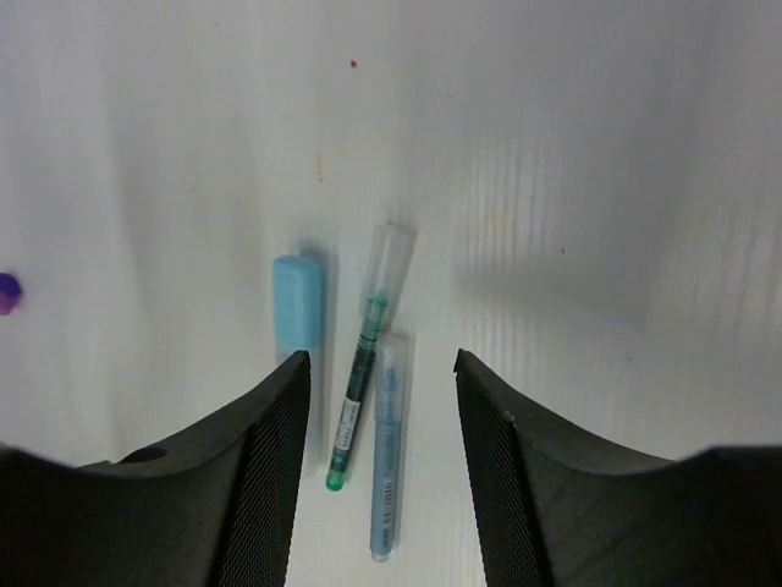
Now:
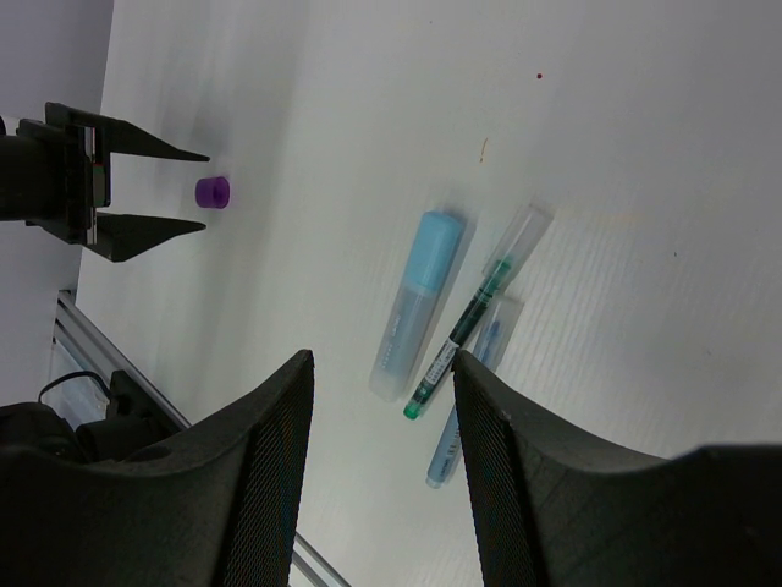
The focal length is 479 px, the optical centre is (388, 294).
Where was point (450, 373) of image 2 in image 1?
[362, 430]
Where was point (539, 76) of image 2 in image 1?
[354, 64]
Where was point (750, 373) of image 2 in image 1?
[682, 373]
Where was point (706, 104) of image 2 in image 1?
[548, 58]
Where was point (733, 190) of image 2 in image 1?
[606, 157]
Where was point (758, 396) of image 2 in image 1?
[696, 398]
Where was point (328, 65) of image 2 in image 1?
[129, 103]
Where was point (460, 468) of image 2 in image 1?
[403, 531]
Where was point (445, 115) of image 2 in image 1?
[267, 136]
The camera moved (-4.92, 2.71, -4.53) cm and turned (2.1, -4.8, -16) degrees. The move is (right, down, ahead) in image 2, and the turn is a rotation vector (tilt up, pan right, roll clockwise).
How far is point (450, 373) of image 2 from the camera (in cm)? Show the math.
Match in image 1: (362, 430)
Lens distortion: small
Corrected for the turn = (362, 430) rotated by (-2.1, 4.8, 16) degrees = (362, 441)
Shift in x = 362 - 450 = -88 px
Pixels from centre = 362 - 388 = -26 px
Depth = (focal length * move right - pixels from centre * move ahead) / shift = (479 * (-4.92) - (-26) * (-4.53)) / (-88) = (-2356.68 - 117.78) / (-88) = -2474.46 / (-88) = 28.1 cm
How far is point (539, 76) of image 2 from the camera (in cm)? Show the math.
Match in image 1: (354, 64)
Lens distortion: small
Corrected for the turn = (354, 64) rotated by (-2.1, 4.8, 16) degrees = (455, 89)
Shift in x = 455 - 539 = -84 px
Pixels from centre = 455 - 388 = 67 px
Depth = (focal length * move right - pixels from centre * move ahead) / shift = (479 * (-4.92) - 67 * (-4.53)) / (-84) = (-2356.68 - (-303.51)) / (-84) = -2053.17 / (-84) = 24.4 cm
